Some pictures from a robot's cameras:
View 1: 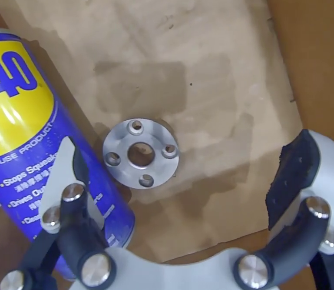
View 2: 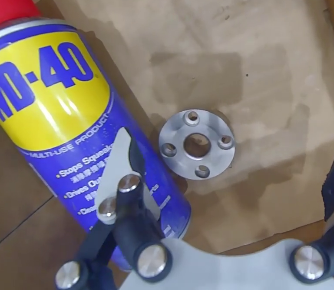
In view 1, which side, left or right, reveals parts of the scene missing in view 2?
right
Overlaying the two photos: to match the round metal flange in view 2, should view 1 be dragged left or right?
right
